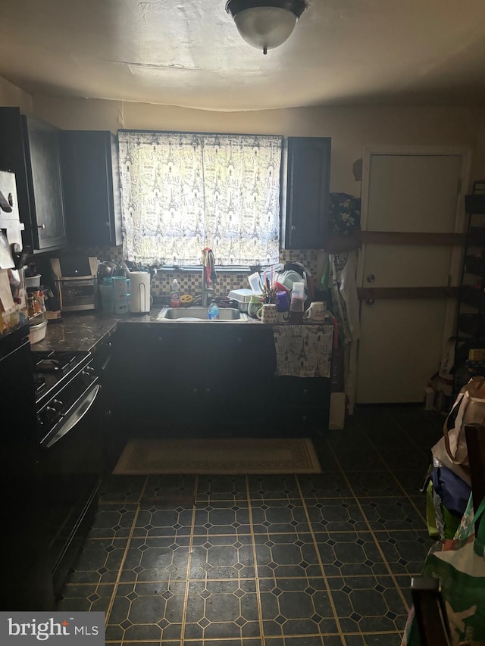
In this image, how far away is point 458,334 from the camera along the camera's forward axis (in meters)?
3.63

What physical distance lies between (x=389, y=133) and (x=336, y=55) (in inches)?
54.0

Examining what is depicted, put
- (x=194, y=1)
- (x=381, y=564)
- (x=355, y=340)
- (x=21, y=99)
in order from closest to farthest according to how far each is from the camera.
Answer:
(x=194, y=1)
(x=381, y=564)
(x=21, y=99)
(x=355, y=340)

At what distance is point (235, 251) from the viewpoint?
3453 millimetres

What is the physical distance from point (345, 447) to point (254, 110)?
8.36 feet

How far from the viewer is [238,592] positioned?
189 centimetres

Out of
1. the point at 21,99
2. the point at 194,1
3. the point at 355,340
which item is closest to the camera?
the point at 194,1

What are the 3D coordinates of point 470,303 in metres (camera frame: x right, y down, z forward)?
(1.78, -0.15, 3.46)

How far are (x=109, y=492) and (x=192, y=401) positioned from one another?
2.62ft

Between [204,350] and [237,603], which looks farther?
[204,350]

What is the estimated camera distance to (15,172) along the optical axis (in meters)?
2.35

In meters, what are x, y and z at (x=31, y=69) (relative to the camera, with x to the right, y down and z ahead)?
(-1.19, -1.43, 2.50)

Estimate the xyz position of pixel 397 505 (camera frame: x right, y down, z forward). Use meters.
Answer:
(0.87, 1.02, 2.48)

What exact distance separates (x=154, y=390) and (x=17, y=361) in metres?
1.85

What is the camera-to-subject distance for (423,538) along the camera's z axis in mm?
2213

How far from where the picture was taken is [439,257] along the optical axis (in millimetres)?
3566

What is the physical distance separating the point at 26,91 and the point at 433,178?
3.01 metres

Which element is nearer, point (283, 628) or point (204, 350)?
point (283, 628)

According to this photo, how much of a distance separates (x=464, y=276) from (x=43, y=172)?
10.4 feet

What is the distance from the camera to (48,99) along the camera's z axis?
3170 millimetres

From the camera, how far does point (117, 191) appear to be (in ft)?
10.6

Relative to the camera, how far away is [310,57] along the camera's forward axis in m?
2.21

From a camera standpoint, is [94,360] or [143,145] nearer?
[94,360]
